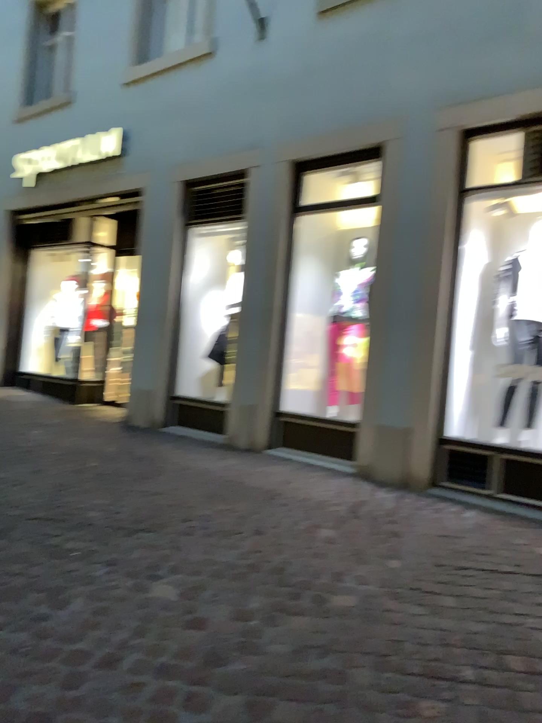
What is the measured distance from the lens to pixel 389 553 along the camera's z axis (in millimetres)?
3094

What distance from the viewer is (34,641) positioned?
2.19 m

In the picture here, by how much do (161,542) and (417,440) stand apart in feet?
6.94

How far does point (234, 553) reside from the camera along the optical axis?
9.81ft

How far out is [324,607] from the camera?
2520 mm

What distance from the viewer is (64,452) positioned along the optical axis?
16.0 ft

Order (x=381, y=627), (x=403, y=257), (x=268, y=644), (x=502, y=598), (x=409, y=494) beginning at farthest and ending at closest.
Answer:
(x=403, y=257) > (x=409, y=494) > (x=502, y=598) > (x=381, y=627) > (x=268, y=644)

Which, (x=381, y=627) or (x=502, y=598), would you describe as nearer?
(x=381, y=627)

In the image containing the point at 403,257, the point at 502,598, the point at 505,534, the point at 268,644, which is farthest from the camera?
the point at 403,257

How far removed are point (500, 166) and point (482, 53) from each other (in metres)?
0.81

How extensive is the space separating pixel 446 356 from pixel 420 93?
1998 millimetres

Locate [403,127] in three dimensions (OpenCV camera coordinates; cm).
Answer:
(103, -174, 462)

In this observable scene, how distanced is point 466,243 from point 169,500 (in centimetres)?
293

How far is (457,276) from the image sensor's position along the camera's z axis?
15.4 ft

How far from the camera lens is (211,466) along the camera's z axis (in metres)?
4.72

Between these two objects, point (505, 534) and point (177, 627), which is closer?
point (177, 627)

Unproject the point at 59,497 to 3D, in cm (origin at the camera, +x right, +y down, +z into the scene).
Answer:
(-130, 88, 370)

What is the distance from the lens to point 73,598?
98.4 inches

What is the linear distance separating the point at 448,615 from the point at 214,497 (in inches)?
69.3

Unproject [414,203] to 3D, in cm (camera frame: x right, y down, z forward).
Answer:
(109, -113, 450)

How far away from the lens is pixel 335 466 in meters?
4.93

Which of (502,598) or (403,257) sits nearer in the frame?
(502,598)

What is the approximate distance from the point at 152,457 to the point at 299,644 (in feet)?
9.44
